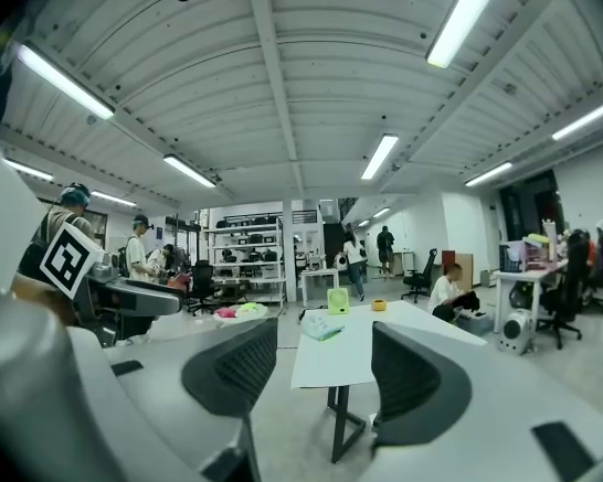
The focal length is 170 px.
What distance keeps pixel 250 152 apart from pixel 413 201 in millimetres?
4256

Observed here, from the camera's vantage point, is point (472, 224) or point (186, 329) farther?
point (472, 224)

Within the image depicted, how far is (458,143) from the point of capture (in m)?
1.896

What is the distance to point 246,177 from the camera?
3.492 meters

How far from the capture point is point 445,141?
1.940 metres

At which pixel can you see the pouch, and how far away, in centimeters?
(321, 327), 72.9 centimeters

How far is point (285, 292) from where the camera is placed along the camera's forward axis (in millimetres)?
4026

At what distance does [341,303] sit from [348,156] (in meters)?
2.668

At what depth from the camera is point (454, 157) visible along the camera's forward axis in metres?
2.285

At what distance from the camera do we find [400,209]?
15.380 feet

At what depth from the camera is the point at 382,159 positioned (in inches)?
82.48

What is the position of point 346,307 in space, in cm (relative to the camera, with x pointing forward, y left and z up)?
(96.9, -27.2, -41.3)

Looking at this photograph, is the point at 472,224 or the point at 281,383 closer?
the point at 281,383

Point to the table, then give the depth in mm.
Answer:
[351,355], 509 mm

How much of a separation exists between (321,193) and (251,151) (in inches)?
82.42

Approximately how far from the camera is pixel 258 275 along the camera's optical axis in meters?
4.147

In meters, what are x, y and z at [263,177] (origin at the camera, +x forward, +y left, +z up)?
(3.537, 0.848, 1.397)

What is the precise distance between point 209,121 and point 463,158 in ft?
14.556

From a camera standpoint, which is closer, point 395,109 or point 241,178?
point 395,109
